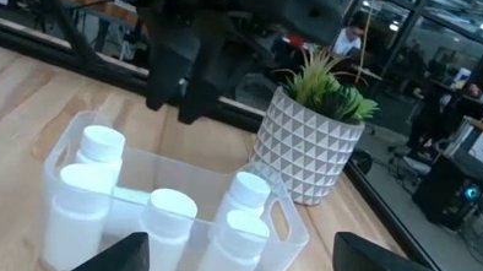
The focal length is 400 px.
Query: Measuring the potted plant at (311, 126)'s sideways offset from the gripper along the camera's right-to-left axis, is it positive or negative?
Result: negative
Query: Turning the photo 90 degrees so its right edge becomes the bottom, would the potted plant be above or below the gripper?
Result: below
